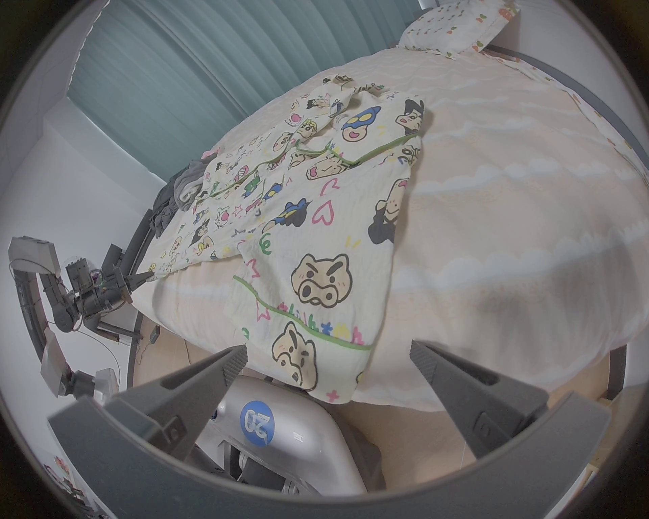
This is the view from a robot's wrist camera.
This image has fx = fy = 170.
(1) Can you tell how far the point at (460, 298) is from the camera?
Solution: Roughly 3.3 inches
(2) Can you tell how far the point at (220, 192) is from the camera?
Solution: Roughly 13.5 inches
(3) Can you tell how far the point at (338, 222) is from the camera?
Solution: Roughly 5.3 inches
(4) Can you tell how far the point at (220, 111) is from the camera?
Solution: Roughly 45.7 inches
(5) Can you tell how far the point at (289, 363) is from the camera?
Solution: Roughly 4.6 inches
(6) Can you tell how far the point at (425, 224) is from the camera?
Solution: Roughly 4.4 inches
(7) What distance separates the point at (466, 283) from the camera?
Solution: Roughly 3.4 inches
